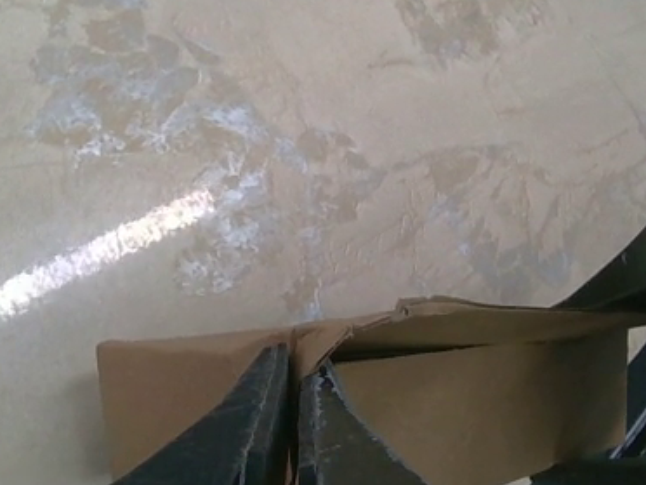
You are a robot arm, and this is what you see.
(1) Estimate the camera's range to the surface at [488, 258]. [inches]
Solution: roughly 15.1 in
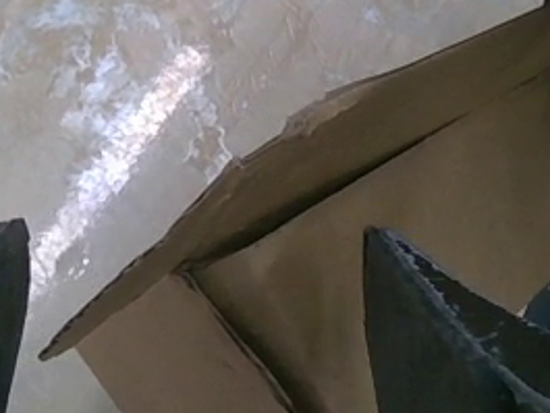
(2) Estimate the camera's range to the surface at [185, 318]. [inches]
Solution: roughly 6.9 in
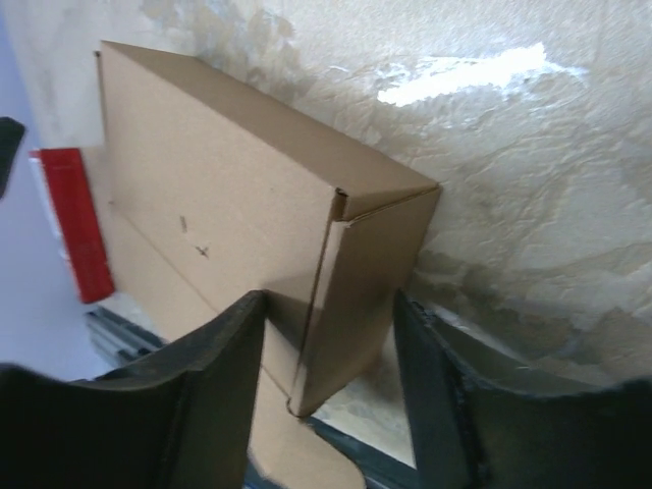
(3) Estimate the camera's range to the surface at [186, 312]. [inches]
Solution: roughly 7.8 in
